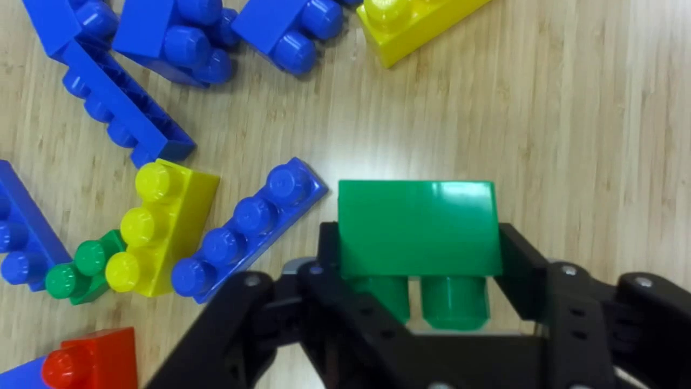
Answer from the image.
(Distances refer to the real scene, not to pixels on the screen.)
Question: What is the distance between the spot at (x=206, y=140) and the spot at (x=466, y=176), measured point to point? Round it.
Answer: about 21 cm

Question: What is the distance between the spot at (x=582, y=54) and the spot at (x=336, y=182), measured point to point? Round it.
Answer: about 18 cm

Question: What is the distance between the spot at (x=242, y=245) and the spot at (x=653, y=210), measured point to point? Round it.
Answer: about 27 cm

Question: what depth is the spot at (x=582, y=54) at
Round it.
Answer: about 26 cm

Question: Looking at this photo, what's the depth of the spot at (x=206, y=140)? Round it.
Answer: about 33 cm

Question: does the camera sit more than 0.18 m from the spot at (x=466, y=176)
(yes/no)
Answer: yes

